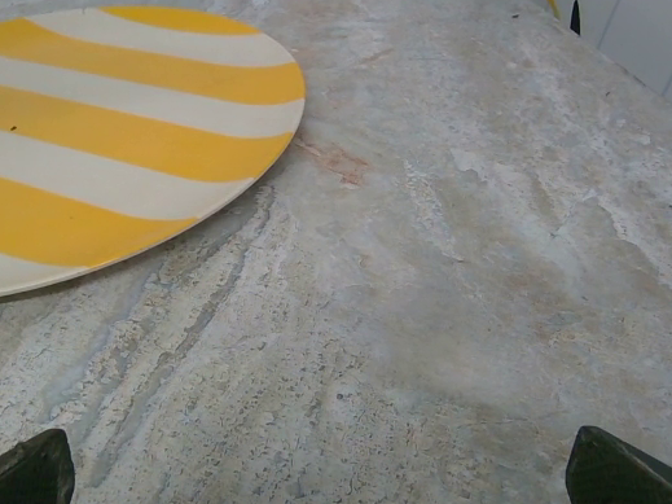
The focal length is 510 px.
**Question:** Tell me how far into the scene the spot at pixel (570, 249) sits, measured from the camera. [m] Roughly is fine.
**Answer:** 0.19 m

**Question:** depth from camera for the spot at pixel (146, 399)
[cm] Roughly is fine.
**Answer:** 14 cm

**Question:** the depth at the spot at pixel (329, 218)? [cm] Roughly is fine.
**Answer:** 20 cm

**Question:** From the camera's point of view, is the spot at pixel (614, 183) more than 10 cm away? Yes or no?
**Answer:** yes

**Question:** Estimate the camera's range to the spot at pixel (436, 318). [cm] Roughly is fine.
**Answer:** 17 cm

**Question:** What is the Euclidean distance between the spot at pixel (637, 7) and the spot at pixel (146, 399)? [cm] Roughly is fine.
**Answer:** 40 cm

